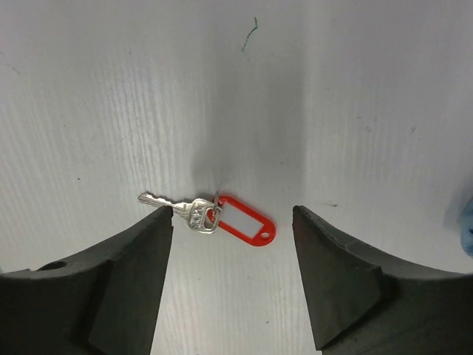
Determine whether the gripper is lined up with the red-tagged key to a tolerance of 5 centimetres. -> Yes.
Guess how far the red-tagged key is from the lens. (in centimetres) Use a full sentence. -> From the viewpoint of this photo, the red-tagged key is 18.6 centimetres away.
